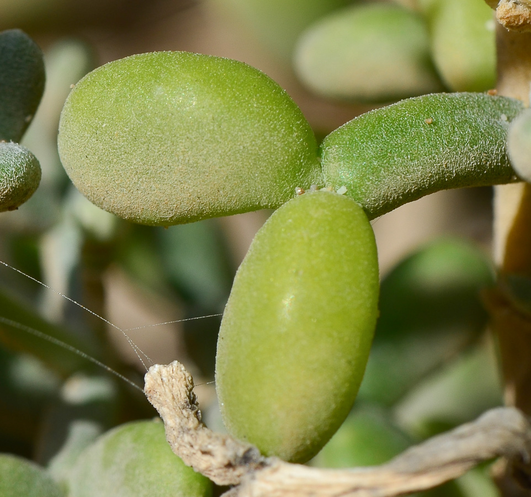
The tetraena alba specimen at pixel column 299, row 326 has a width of 0.006 meters.
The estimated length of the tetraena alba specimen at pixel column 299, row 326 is 0.010 meters.
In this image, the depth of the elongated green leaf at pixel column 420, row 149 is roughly 0.045 meters.
